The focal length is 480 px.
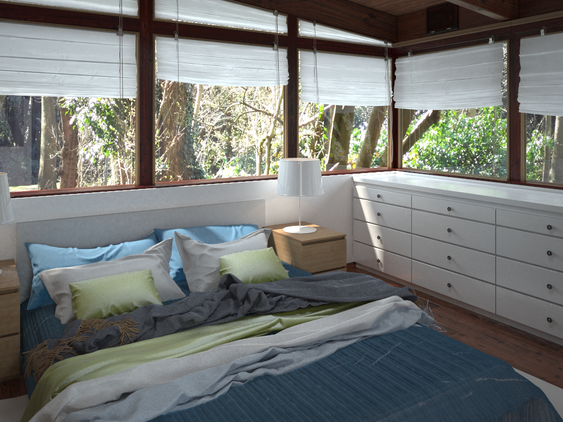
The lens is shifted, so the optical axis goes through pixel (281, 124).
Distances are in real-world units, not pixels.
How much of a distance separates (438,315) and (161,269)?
2.01 m

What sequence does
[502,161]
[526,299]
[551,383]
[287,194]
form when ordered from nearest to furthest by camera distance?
1. [551,383]
2. [526,299]
3. [287,194]
4. [502,161]

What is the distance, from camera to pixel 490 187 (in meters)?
3.90

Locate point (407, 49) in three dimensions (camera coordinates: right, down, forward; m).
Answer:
(1.30, -0.77, 4.95)

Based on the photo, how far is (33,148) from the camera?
3341 millimetres

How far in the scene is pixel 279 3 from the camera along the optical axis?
4436 mm

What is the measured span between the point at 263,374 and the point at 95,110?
2.30 m

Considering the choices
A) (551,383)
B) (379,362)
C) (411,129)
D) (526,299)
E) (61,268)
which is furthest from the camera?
(411,129)

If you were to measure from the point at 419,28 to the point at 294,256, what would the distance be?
2.72m

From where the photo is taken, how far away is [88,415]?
163 centimetres

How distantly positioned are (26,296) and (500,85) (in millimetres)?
3890

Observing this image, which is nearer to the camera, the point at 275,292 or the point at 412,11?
the point at 275,292

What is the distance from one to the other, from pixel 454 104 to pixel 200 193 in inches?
95.8

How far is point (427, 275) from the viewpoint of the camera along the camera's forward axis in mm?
3885

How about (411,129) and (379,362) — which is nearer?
(379,362)

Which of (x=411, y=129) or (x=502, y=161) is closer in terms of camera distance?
(x=502, y=161)

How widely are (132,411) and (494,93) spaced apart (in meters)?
3.55

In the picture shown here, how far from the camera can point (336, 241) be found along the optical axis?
3.77m

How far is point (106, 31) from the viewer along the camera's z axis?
357 centimetres

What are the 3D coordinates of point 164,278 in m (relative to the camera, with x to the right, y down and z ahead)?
(-0.74, 0.97, 3.02)

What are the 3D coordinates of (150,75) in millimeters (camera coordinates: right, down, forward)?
(-1026, -385, 3768)

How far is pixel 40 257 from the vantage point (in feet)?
9.88

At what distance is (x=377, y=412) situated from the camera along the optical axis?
182 centimetres
